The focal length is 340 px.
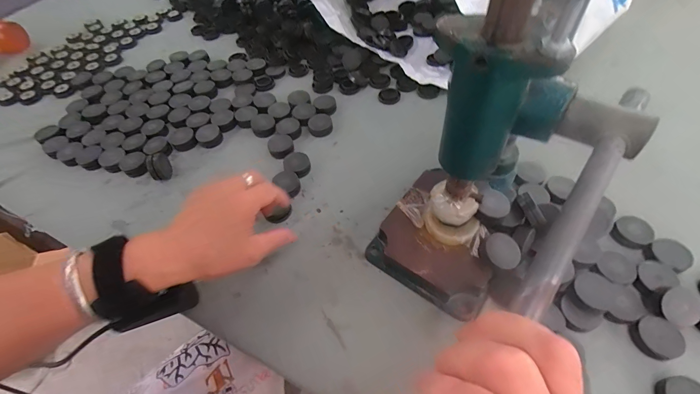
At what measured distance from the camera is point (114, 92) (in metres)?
0.548

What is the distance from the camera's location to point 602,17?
1.680 ft

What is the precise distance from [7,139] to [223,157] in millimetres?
343

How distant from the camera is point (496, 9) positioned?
17.1 centimetres

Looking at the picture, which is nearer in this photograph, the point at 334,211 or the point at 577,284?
the point at 577,284

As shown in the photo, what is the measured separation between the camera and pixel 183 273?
0.888ft

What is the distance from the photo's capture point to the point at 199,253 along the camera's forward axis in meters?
0.268

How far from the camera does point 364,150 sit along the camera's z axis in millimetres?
449

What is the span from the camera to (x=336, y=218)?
0.387 metres

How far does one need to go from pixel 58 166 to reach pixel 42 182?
2.9 cm

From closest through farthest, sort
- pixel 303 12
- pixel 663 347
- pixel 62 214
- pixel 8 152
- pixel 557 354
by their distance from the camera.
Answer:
pixel 557 354, pixel 663 347, pixel 62 214, pixel 8 152, pixel 303 12

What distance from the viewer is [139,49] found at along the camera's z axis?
2.154 ft

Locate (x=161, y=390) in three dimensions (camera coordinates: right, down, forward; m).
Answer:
(-0.198, 0.204, 0.353)

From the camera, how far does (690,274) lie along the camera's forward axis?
315 mm

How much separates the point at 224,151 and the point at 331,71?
8.59 inches

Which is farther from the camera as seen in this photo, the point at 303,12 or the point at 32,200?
the point at 303,12

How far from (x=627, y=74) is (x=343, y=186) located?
1.511ft

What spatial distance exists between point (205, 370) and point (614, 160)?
408 mm

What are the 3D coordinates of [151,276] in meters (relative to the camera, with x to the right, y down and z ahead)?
(-0.154, 0.062, 0.261)

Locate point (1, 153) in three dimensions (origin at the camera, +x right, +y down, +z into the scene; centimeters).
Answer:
(-50.3, -6.2, 48.5)

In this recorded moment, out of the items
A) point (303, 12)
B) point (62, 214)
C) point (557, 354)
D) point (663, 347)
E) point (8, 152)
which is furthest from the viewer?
point (303, 12)

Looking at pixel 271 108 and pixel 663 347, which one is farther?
pixel 271 108

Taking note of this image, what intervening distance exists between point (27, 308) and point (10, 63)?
0.671m
